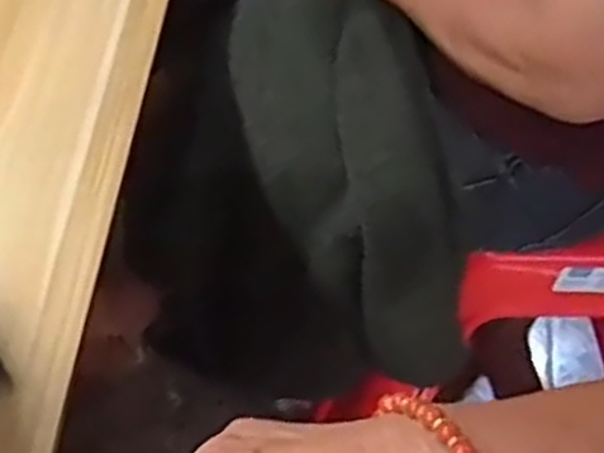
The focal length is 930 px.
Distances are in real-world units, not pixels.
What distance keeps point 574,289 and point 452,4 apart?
0.387 m

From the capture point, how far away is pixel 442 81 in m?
0.825

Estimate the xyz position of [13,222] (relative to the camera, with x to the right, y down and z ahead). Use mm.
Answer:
(-186, -2, 582)

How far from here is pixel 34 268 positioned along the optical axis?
0.564 m

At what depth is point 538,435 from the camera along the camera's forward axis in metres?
0.328

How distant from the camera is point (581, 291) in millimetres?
951

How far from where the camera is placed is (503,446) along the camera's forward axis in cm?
31.9

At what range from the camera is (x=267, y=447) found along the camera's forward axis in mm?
313

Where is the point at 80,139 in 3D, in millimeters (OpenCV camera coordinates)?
(-154, -59, 631)

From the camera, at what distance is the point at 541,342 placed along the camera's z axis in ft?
4.680

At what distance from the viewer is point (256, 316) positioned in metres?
0.988

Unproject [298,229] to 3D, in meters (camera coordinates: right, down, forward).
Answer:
(-0.006, 0.004, 0.812)

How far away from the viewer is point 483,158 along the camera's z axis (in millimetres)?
817
